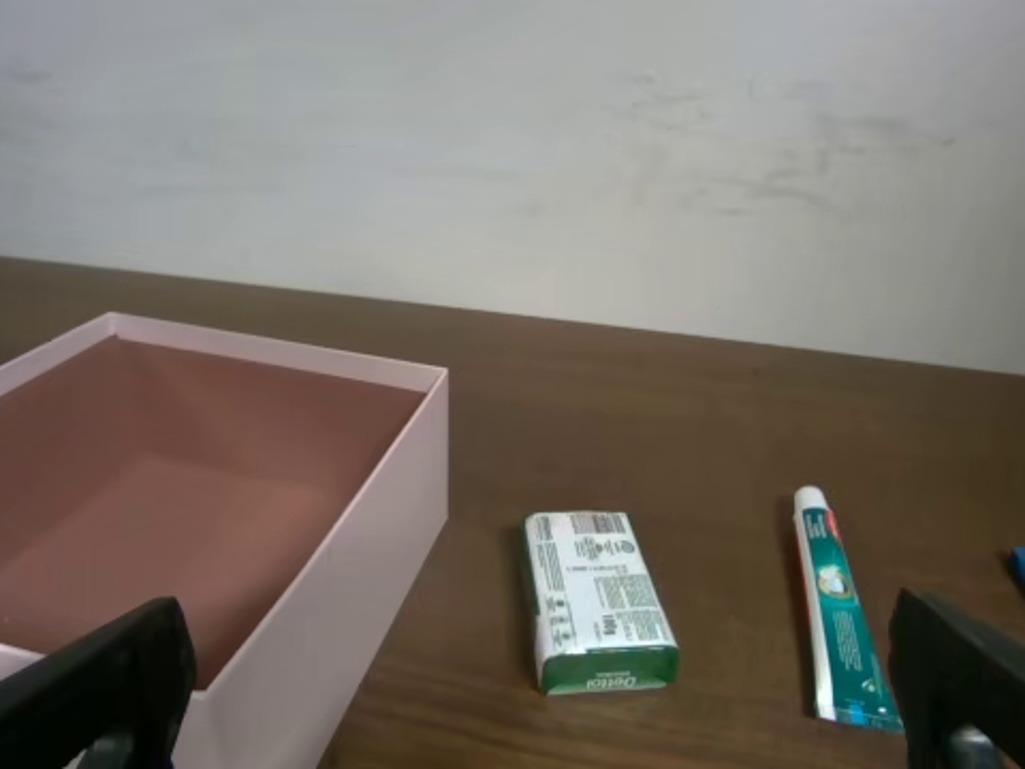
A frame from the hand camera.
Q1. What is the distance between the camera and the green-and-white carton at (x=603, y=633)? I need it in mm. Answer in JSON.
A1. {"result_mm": 281}

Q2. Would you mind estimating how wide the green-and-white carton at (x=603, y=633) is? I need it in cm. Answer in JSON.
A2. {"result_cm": 5.2}

